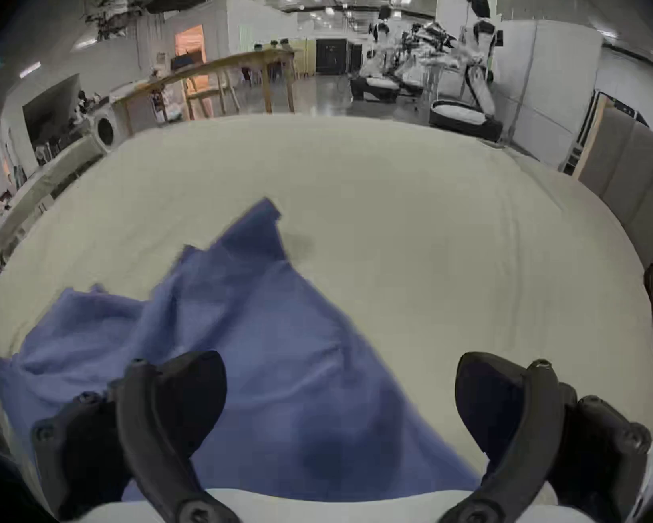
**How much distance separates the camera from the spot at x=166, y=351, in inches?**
about 5.7 in

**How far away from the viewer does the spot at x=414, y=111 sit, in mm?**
about 2161 mm

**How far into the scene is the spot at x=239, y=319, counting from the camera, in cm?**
about 17.0 cm

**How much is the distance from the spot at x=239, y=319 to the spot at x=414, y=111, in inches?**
about 114.6 in

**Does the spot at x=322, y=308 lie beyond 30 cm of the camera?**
no

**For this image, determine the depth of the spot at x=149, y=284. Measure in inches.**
about 7.1 in

